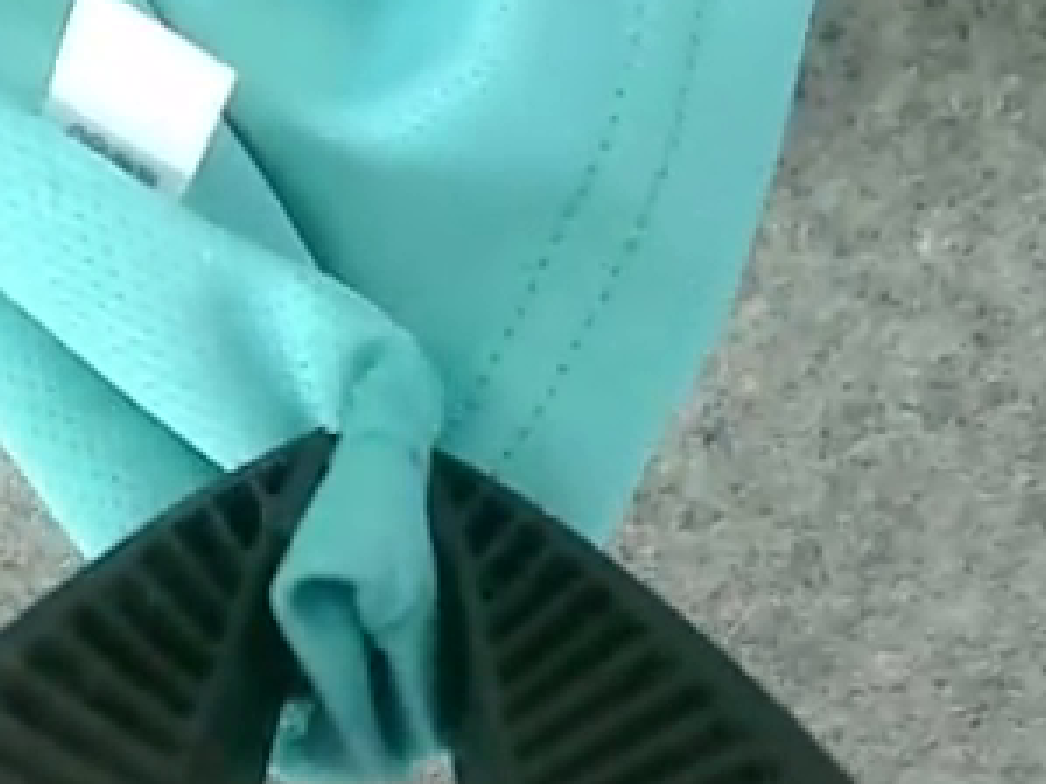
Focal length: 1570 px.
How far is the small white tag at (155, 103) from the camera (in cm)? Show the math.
Real size ~ 1.6 cm
Endpoints: (61, 44), (212, 139)
Size in the image = sqrt((212 - 61)**2 + (139 - 44)**2) = 178 px
Distance from the camera = focal length * real size / size in the image = 1570 * 1.6 / 178 = 14.1 cm
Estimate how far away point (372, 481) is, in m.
0.122
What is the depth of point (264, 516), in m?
0.120
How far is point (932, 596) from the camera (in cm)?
21.8
